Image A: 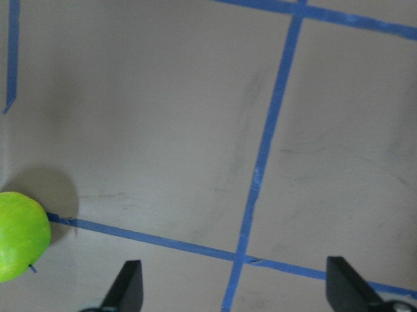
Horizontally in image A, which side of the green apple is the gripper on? right
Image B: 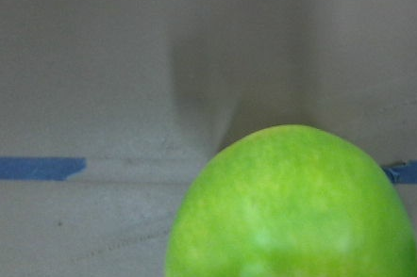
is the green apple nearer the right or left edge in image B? right
